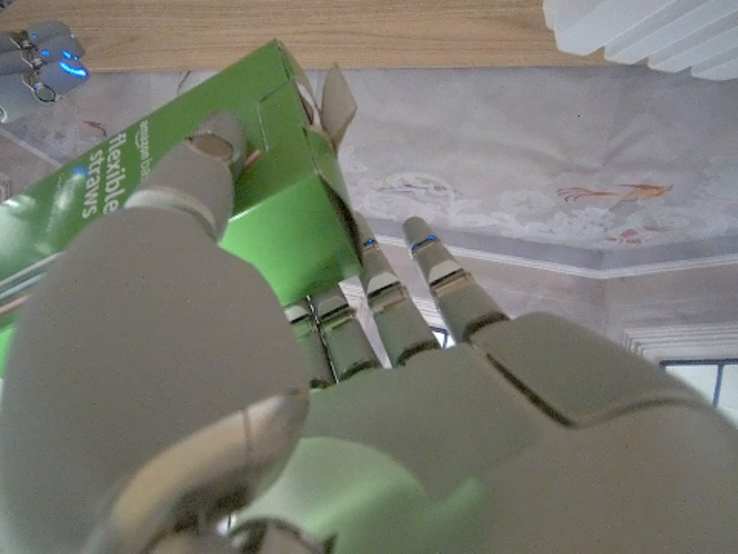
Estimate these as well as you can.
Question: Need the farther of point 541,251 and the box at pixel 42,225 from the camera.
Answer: Point 541,251.

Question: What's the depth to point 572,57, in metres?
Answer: 0.421 m.

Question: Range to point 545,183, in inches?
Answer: 17.6 in.

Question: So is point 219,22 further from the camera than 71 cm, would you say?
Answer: No.

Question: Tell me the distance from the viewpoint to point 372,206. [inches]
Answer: 18.2 in.

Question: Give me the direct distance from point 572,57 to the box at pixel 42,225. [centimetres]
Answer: 50.4 cm.

